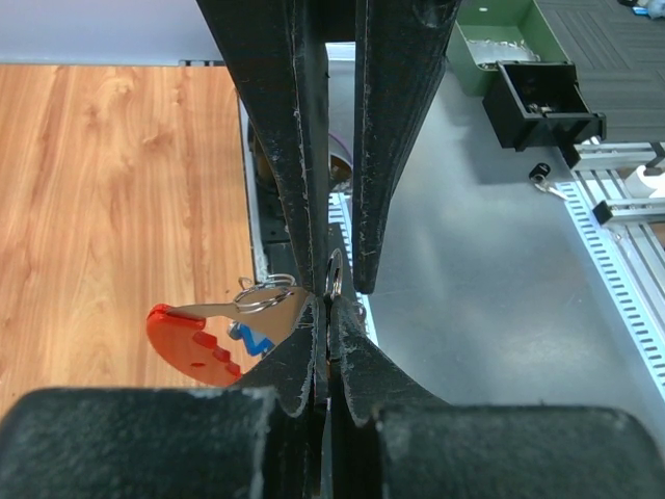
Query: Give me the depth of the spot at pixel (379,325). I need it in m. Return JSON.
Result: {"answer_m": 0.530}
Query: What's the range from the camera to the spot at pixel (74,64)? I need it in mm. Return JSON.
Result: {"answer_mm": 673}
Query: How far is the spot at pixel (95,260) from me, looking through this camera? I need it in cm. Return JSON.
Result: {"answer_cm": 51.8}
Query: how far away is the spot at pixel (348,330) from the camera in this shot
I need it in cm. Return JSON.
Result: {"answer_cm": 11.1}
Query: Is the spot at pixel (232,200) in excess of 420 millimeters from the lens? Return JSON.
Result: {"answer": true}
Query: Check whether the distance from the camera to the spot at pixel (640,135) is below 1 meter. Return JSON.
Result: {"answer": false}
